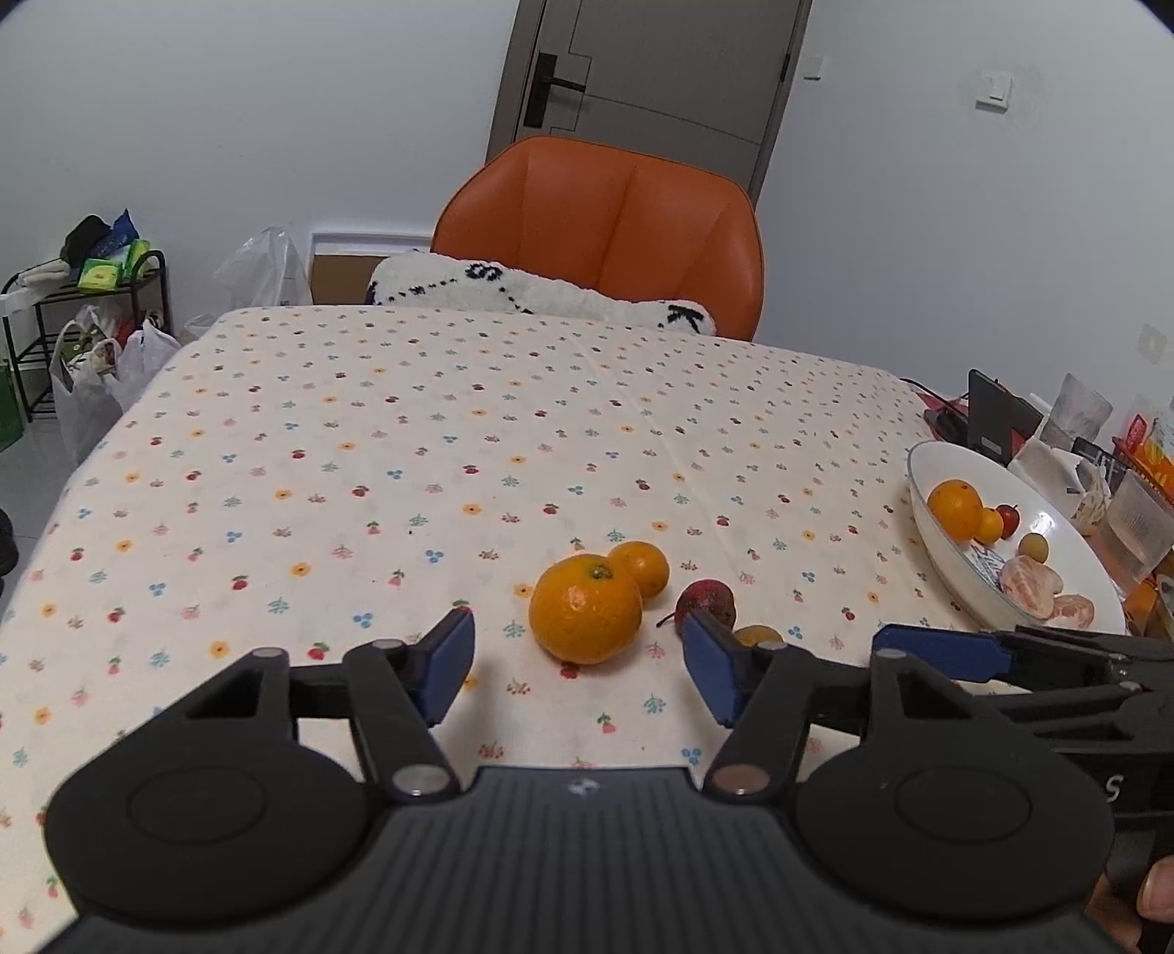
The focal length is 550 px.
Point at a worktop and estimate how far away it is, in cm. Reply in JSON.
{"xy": [366, 456], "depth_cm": 25.5}
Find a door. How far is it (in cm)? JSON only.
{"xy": [646, 74], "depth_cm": 125.0}
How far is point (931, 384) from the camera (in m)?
0.991
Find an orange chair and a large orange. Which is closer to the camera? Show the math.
Orange chair: at (608, 227), depth ≈ 74.4 cm
Large orange: at (585, 609), depth ≈ 17.3 cm
Comparison: 17.3 < 74.4
Closer: large orange
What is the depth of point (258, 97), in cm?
102.1
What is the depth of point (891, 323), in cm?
109.1
